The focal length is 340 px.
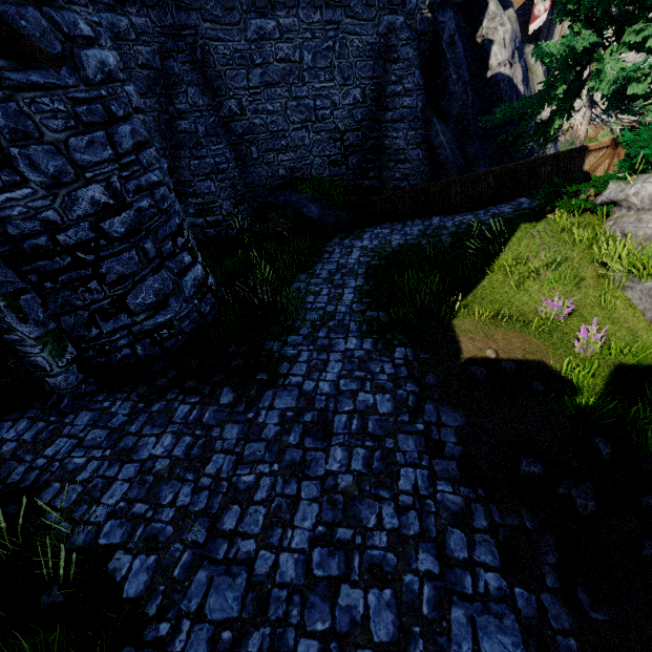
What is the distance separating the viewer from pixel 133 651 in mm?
3335

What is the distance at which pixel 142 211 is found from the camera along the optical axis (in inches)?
257

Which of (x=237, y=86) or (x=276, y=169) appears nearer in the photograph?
(x=237, y=86)

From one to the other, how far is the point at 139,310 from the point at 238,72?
32.2ft

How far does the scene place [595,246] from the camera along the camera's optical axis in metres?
6.97

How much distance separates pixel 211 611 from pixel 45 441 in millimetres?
4110

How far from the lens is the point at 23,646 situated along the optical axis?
10.3ft

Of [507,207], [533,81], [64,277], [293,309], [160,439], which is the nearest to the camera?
[160,439]

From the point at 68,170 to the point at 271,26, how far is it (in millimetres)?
10030

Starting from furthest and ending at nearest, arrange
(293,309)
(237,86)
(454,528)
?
(237,86) → (293,309) → (454,528)

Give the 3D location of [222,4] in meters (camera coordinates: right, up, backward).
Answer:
(-3.29, 10.14, -10.63)

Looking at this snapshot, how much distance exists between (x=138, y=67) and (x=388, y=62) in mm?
8976

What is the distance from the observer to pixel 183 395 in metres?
6.14

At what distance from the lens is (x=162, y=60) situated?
1040cm

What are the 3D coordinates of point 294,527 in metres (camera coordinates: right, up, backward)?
(-0.39, -2.48, -4.12)

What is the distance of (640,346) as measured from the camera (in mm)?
5904

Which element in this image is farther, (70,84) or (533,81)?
(533,81)

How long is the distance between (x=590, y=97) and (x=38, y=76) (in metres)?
15.2

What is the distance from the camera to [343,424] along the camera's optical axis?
5292 millimetres

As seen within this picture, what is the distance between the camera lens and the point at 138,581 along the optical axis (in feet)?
12.6

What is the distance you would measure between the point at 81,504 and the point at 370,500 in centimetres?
397

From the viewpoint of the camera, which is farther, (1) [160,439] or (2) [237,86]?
(2) [237,86]

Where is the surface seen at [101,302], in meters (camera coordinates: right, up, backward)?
(-4.23, 0.43, -6.28)
